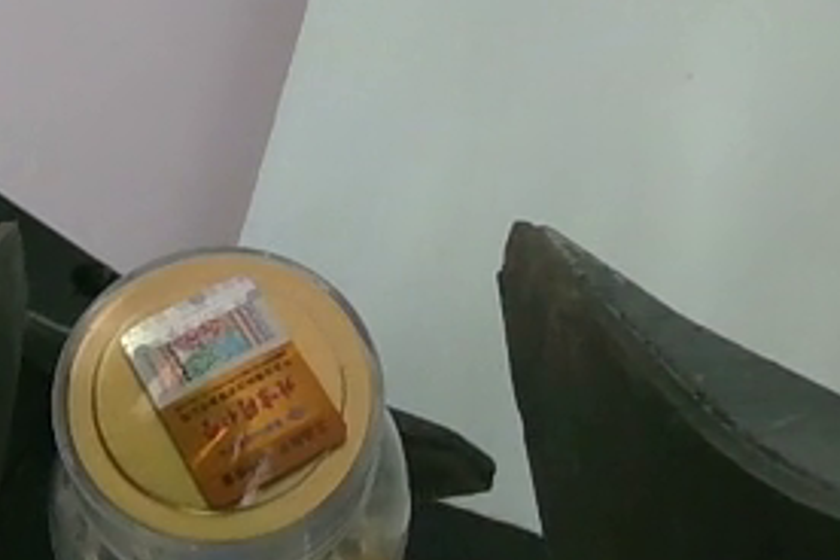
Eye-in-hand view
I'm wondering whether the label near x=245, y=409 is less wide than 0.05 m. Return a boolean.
True
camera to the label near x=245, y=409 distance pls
Looking through the camera, the label near x=245, y=409 is about 149 mm away.
